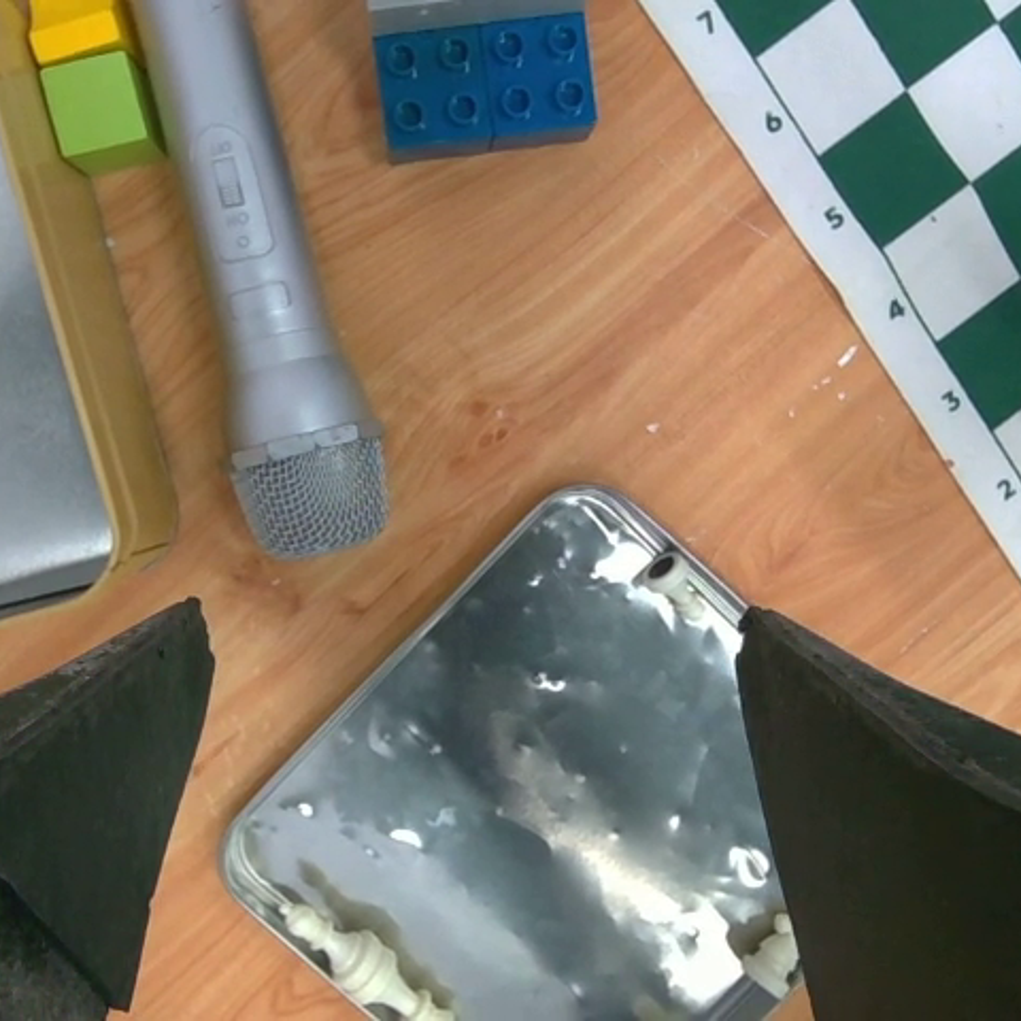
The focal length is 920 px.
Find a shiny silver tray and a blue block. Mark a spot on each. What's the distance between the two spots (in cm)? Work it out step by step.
Shiny silver tray: pixel (513, 819), depth ≈ 31.7 cm
Blue block: pixel (537, 47), depth ≈ 27.0 cm
Gap across the image ≈ 24.3 cm
Depth gap = 31.7 - 27.0 = 4.7 cm
Total distance = √(gap across the image² + depth gap²) = √(24.3² + 4.7²) = 24.8 cm
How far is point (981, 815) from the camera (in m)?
0.078
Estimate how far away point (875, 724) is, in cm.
9.9
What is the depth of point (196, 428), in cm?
29.6
